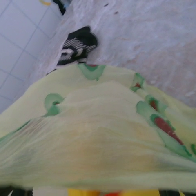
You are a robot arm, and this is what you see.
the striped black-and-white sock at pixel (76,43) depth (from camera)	0.37 m
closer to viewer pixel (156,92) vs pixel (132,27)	pixel (156,92)
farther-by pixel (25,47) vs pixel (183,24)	0.23 m
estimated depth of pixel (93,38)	0.34 m
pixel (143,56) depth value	0.28 m
